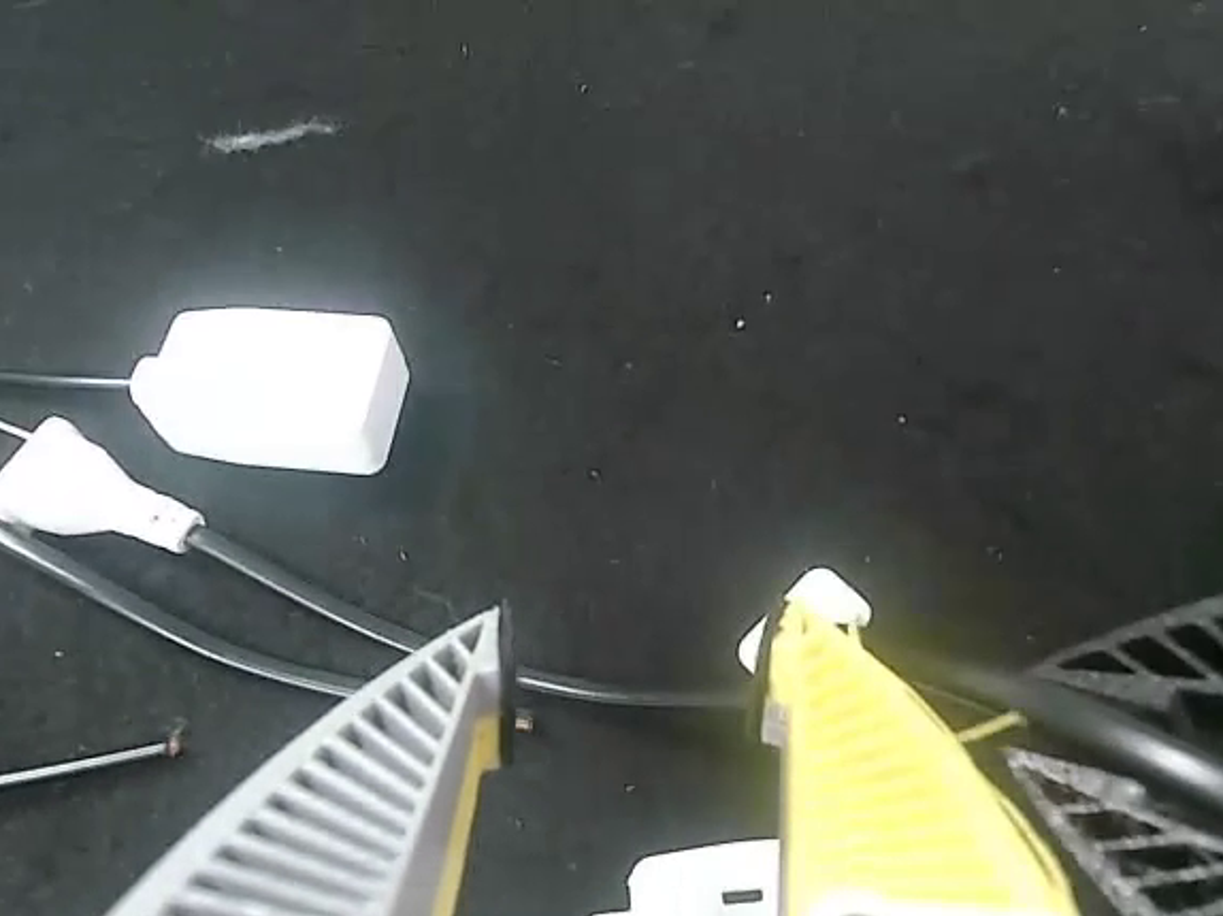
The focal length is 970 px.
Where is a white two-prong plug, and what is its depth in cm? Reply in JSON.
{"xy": [60, 484], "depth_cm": 19.1}
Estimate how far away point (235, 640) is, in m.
0.191
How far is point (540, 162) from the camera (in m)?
0.257
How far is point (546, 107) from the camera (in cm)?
26.7
